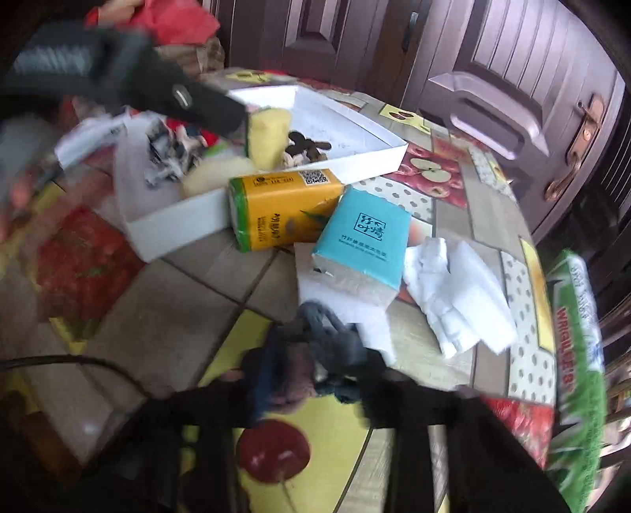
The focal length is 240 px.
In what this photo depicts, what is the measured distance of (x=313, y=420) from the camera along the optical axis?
11.4 centimetres

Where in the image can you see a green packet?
(579, 355)

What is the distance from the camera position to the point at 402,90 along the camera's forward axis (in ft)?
1.745

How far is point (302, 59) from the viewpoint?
661 millimetres

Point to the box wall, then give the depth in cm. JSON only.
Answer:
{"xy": [177, 225], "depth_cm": 14.2}

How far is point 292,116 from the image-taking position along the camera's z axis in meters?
0.330

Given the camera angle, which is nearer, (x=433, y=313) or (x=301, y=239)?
(x=433, y=313)

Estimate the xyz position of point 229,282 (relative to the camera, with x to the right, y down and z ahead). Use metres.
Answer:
(-0.056, 0.011, 0.156)

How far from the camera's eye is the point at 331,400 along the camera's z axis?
12.3cm

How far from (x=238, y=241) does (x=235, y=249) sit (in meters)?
0.014

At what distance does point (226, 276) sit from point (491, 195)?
366mm

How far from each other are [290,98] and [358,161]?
25.5cm

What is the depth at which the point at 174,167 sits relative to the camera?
0.178 meters

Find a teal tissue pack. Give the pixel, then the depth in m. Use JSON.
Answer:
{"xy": [363, 240], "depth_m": 0.131}

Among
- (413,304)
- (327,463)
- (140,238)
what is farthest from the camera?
(413,304)

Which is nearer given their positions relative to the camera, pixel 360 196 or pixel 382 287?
pixel 382 287

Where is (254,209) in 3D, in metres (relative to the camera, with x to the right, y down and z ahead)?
(-0.035, -0.034, 0.141)

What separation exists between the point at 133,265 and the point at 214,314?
0.261 feet

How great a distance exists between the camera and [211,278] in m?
0.155

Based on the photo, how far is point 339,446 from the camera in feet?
0.351

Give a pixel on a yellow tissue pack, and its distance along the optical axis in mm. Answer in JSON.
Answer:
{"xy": [284, 209], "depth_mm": 150}
